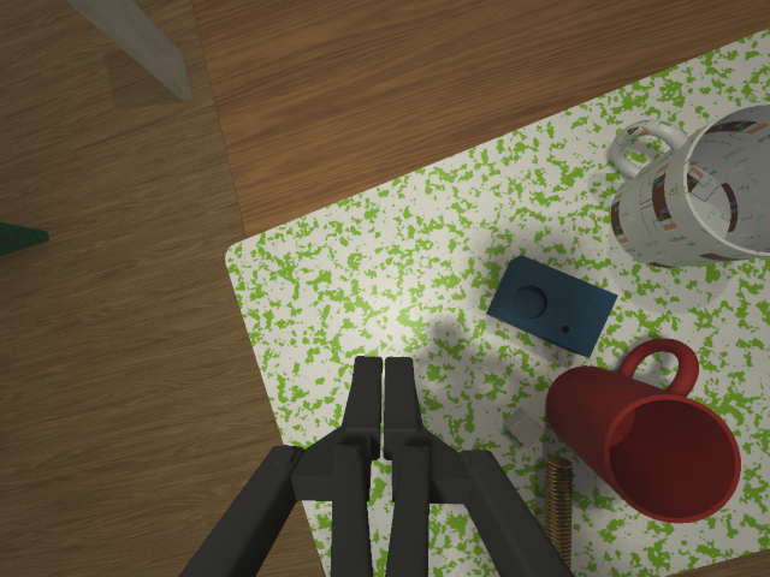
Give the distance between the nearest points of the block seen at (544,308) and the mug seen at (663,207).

Around 4.6 cm.

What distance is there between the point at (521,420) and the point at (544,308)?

Around 9.6 cm.

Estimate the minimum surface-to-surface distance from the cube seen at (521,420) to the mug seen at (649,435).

Around 1.0 cm.

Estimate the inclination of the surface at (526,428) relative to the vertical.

Around 90°.

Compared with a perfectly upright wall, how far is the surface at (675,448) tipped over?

Around 0°.

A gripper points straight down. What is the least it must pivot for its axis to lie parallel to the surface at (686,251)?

Around 2°.

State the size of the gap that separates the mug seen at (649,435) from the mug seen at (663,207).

Around 6.1 cm.

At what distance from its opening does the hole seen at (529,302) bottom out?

Around 0.7 cm.

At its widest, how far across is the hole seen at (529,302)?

Around 2.7 cm.

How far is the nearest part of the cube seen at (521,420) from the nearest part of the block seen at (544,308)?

Around 6.3 cm.

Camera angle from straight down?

Around 7°.

